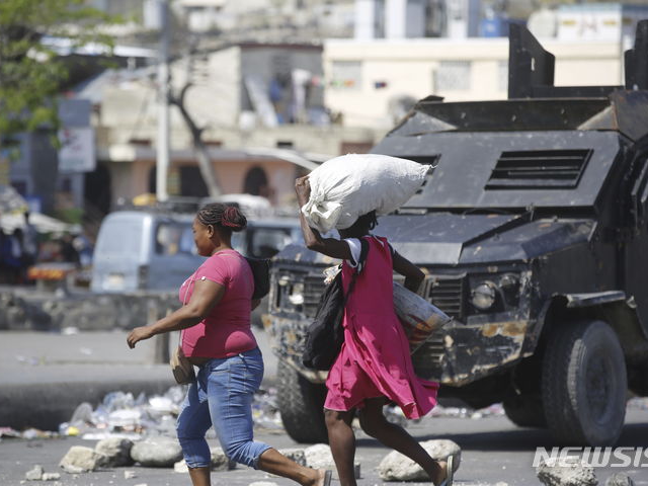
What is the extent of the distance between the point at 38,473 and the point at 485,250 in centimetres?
337

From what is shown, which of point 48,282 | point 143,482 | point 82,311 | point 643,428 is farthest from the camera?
point 48,282

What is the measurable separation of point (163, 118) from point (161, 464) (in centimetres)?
6146

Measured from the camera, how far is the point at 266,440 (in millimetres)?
20031

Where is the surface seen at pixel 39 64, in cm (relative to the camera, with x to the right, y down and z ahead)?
(-472, -297, 4727)

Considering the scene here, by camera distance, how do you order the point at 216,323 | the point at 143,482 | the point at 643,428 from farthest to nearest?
the point at 643,428 → the point at 143,482 → the point at 216,323

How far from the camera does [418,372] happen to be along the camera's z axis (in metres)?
17.4

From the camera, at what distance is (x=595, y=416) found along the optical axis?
1806 centimetres

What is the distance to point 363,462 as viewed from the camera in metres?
17.8

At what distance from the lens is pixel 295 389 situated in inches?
749

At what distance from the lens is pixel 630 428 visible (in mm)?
21581

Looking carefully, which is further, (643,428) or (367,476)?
(643,428)

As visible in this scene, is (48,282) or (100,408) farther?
(48,282)

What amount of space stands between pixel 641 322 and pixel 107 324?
17.9 metres

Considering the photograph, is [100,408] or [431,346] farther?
[100,408]

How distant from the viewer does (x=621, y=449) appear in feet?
61.1

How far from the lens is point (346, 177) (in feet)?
43.9

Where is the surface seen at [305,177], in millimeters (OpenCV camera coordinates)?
(-88, -308, 13430)

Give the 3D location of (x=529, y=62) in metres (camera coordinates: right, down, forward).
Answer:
(1.63, -1.44, 22.66)

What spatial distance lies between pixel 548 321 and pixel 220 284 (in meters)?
5.86

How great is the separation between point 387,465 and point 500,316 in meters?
1.71

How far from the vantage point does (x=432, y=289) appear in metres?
17.3

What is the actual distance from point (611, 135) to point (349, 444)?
6.86 m
